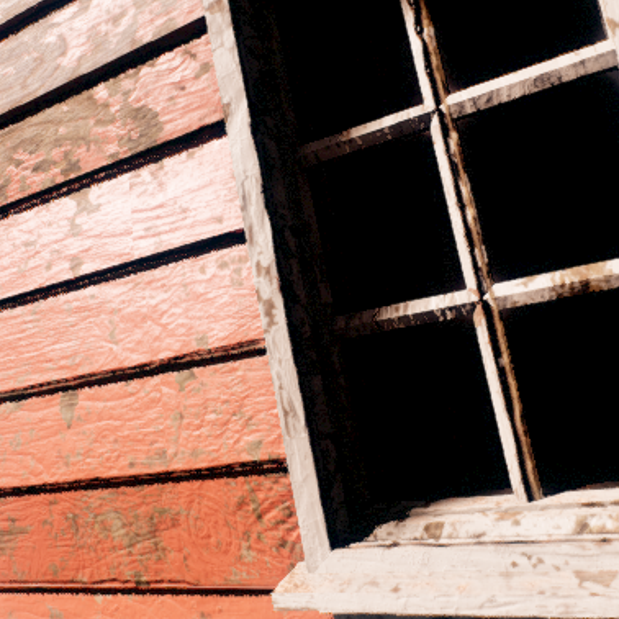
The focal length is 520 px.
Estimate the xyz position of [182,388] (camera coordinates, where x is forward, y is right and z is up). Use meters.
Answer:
(1.10, -0.24, -0.15)

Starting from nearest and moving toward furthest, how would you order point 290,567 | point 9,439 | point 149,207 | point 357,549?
point 357,549 < point 290,567 < point 149,207 < point 9,439

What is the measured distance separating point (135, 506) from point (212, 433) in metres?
0.26

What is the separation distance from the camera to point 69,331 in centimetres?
123

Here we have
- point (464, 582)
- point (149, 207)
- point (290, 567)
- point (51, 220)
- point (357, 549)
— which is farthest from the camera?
point (51, 220)

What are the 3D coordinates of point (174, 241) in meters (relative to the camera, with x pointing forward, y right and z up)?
(1.06, -0.26, 0.14)

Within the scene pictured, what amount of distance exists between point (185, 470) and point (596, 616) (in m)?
0.73

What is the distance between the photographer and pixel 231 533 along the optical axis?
1.06m

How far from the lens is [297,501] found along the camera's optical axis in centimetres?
94

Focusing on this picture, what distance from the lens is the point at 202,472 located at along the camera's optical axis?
1076 mm

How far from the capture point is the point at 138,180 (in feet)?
3.66

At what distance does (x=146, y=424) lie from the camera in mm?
1138

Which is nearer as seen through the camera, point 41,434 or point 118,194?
point 118,194

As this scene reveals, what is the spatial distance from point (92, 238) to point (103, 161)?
168mm

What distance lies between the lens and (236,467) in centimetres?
103

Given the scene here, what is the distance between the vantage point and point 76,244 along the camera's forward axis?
1.20 metres

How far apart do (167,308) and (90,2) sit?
711 mm

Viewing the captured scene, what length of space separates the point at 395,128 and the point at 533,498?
0.65 m

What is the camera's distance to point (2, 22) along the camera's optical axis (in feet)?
4.12

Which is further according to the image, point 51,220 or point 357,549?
point 51,220

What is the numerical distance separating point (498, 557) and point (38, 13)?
1.45 metres

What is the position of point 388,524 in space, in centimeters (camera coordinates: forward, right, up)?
(92, 14, -35)

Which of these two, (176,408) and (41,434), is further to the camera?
(41,434)
